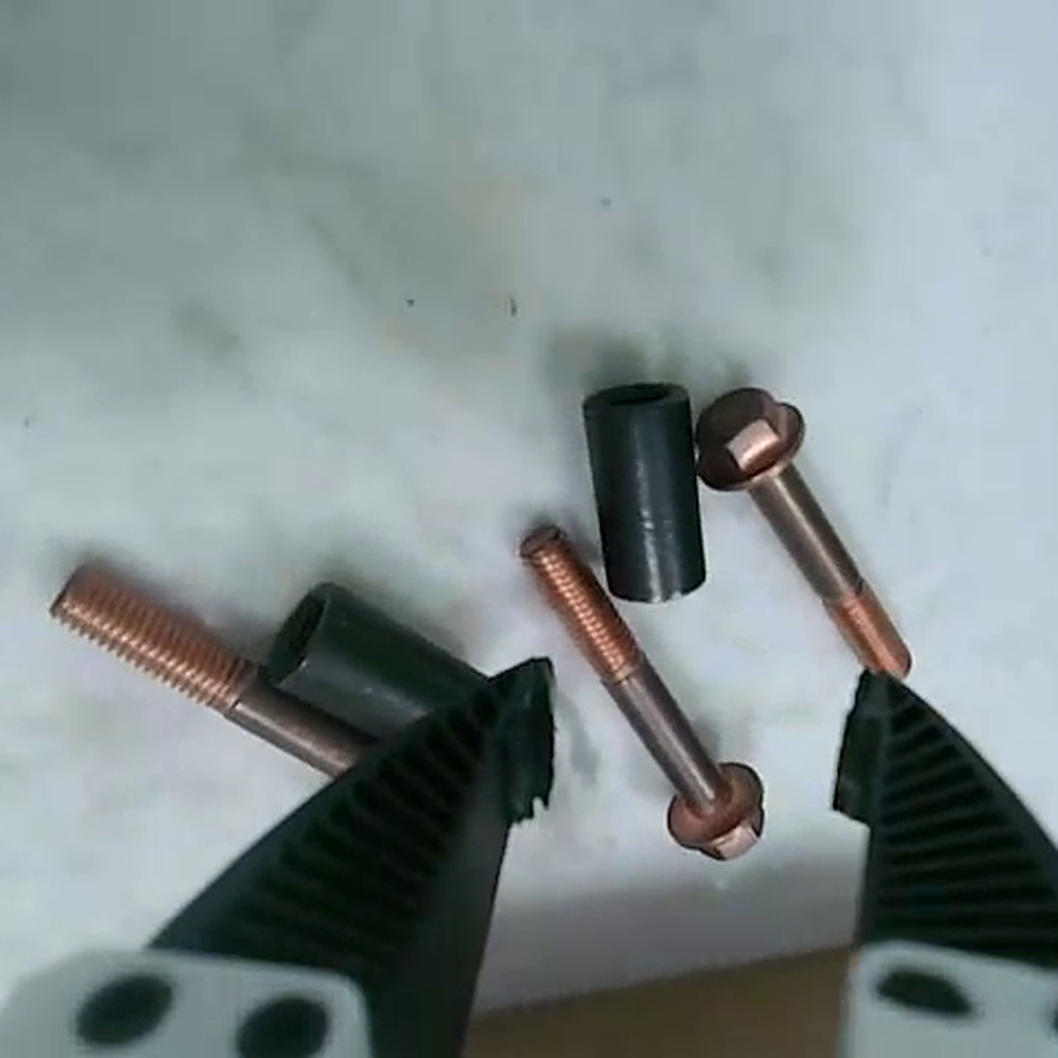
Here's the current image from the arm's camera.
End to end, the black sleeve spans about 36 mm.
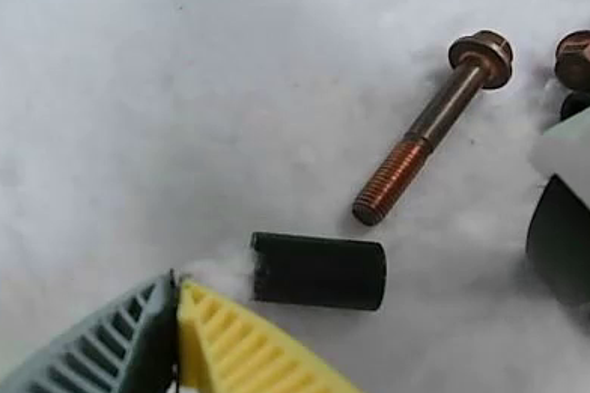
End to end, the lone sleeve spans about 33 mm.
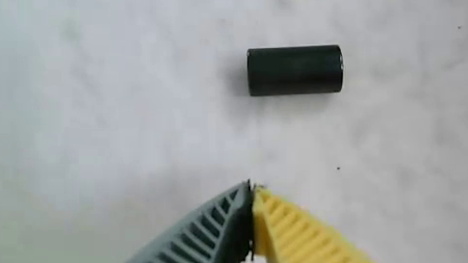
End to end, the loose black sleeve spans about 34 mm.
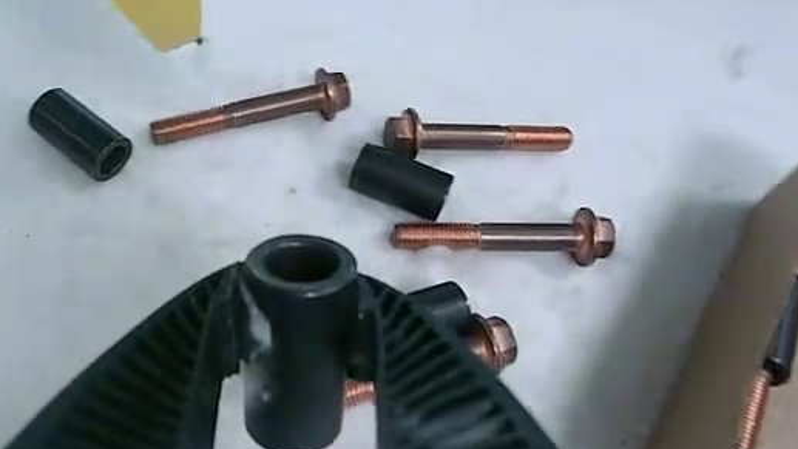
End to end, the loose sleeve at (402,181) spans about 33 mm.
